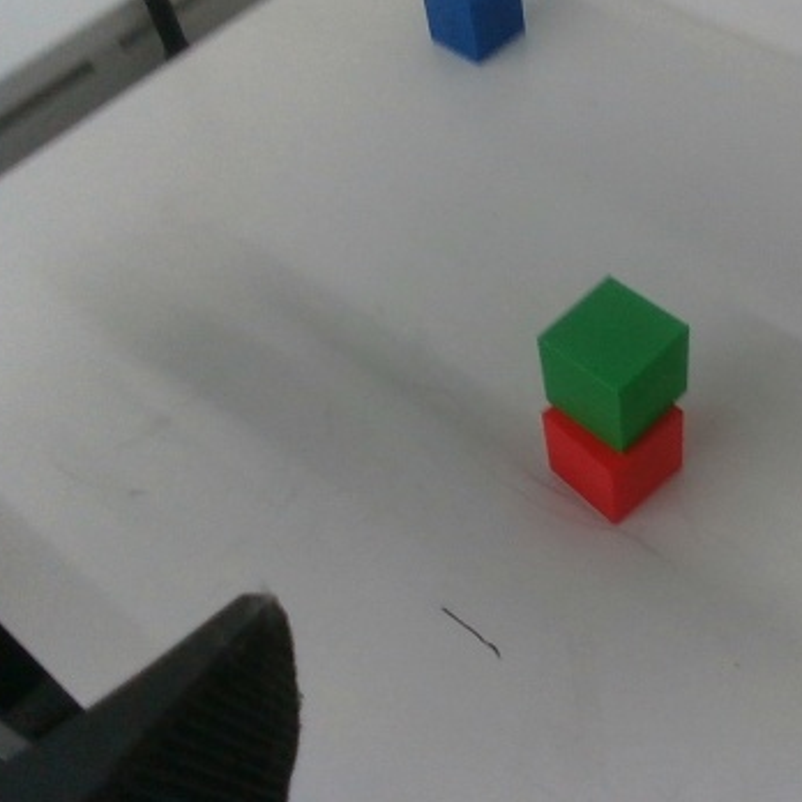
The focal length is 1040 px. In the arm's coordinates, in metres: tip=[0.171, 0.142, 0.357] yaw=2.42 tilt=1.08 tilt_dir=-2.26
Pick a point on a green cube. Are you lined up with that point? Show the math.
Green cube: at (616, 358)
Spot straight below the gripper: below the image
Offset right in the image ≈ 0.008 m
Offset up in the image ≈ 0.260 m
Image right, in the arm's axes = (cos(yaw), sin(yaw)) = (cos(2.42), sin(2.42)) = (-0.751, 0.661)
Image up, in the arm's axes = (-sin(yaw), cos(yaw)) = (-0.661, -0.751)
Move = offset right * image right + offset up * image up = 0.008 * (-0.751, 0.661) + 0.260 * (-0.661, -0.751) = (-0.178, -0.190) m
Goal = tip + move = (0.171, 0.142) + (-0.178, -0.190) = (-0.007, -0.048) m
Distance to move = sqrt((-0.178)^2 + (-0.190)^2) = 0.260 m
Lined up (within 0.02 m)? 0.260 >= 0.02, so no
